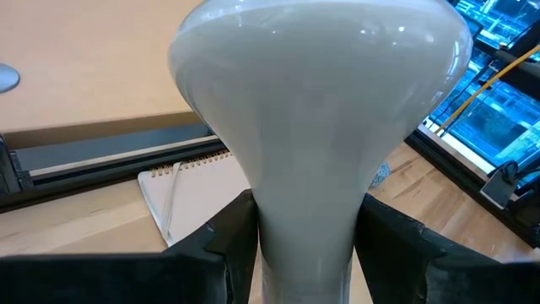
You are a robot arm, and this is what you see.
1. What's the distance to the spot at 399,275 from the camera position? Reply in plain English.
The z-distance from the camera to the spot at 399,275 is 68 mm.
2. The spot at 68,225 further away than the spiral notepad? It may not be in the frame, in which case answer "skip".
No
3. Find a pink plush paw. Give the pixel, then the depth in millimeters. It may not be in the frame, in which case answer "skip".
skip
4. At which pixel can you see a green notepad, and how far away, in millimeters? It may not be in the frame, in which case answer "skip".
skip
